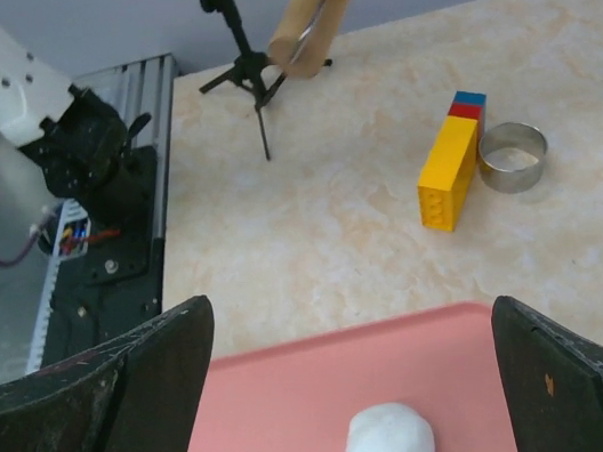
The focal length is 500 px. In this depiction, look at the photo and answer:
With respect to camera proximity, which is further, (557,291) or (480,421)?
(557,291)

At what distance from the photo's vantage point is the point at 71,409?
8.0 cm

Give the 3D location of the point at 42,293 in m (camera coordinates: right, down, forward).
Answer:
(-0.273, 0.073, 0.560)

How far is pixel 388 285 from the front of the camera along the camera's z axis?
1.517 ft

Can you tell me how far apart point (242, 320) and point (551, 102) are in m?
0.425

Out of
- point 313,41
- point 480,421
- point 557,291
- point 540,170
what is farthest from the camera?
point 540,170

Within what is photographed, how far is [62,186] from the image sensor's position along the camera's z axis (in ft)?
1.699

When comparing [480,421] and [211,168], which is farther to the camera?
[211,168]

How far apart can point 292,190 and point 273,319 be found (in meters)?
0.160

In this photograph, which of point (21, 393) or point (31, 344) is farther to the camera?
point (31, 344)

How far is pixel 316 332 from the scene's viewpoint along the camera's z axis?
1.488 ft

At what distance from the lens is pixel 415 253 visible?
0.475m

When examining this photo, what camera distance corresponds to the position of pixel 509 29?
0.645 meters

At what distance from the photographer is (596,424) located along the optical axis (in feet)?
0.253

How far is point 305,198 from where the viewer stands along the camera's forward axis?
556mm

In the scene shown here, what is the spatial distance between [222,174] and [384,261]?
0.241m

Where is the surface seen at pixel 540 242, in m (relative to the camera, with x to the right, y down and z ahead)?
(0.228, 0.016, 0.445)

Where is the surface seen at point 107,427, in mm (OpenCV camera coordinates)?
(-34, 36, 90)

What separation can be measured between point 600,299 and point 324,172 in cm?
31.5

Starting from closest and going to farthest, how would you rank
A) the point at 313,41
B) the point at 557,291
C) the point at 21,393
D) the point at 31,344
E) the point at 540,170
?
the point at 21,393
the point at 313,41
the point at 557,291
the point at 540,170
the point at 31,344

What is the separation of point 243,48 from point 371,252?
29.8cm

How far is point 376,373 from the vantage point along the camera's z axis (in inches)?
16.24

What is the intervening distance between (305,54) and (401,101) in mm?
383
